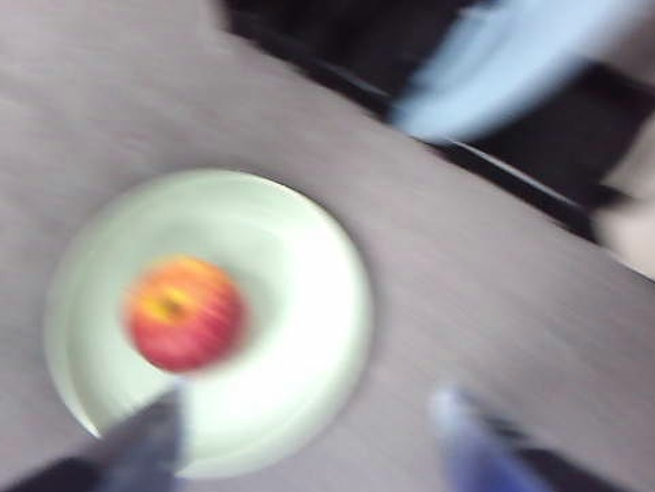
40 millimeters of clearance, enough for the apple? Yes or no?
no

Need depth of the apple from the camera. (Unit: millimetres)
346

